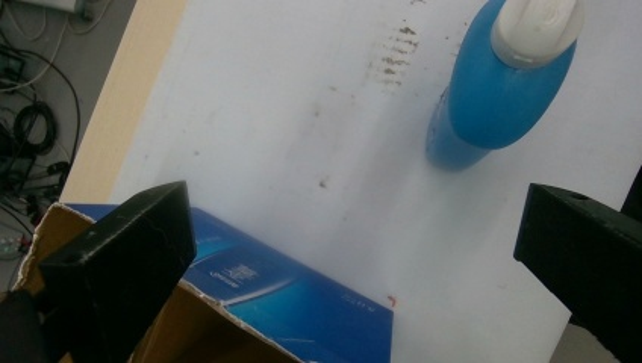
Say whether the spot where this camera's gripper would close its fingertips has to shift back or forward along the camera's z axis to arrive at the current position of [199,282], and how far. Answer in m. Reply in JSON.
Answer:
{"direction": "forward", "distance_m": 0.096}

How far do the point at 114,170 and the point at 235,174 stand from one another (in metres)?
0.17

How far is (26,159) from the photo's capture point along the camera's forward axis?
53.95 inches

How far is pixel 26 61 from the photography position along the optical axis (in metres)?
1.39

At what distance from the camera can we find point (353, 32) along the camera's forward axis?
350mm

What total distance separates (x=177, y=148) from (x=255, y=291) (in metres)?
0.23

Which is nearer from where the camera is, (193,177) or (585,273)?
(585,273)

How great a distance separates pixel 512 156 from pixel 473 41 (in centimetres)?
18.2

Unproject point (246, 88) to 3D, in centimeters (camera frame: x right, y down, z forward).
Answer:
(-8.6, -10.7, 37.5)

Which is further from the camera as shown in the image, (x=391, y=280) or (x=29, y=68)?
(x=29, y=68)

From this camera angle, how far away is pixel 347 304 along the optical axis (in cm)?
29.1

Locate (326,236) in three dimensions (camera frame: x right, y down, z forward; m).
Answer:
(0.005, 0.057, 0.345)

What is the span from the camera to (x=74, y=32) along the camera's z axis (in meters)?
1.34

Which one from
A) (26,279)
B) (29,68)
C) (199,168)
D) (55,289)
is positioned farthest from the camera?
(29,68)

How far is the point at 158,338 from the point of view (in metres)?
0.29

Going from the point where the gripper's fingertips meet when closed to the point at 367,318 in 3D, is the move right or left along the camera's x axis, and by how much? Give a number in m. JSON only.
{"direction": "right", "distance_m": 0.029}

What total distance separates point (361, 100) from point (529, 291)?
0.24 meters

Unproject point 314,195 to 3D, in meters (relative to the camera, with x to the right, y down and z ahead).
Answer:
(-0.008, 0.015, 0.350)

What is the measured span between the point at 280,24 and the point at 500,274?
0.34 meters

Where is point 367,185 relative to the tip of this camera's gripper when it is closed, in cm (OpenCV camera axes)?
(3.7, -0.4, 22.5)

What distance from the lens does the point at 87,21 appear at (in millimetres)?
1330

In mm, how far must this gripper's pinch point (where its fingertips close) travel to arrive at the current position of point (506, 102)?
105

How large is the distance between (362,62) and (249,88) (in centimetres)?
13.0

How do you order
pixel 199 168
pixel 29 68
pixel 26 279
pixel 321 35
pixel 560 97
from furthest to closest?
pixel 29 68
pixel 199 168
pixel 321 35
pixel 560 97
pixel 26 279

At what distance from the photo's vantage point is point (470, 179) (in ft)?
1.04

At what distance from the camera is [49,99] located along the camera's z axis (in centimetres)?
135.8

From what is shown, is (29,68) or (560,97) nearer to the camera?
(560,97)
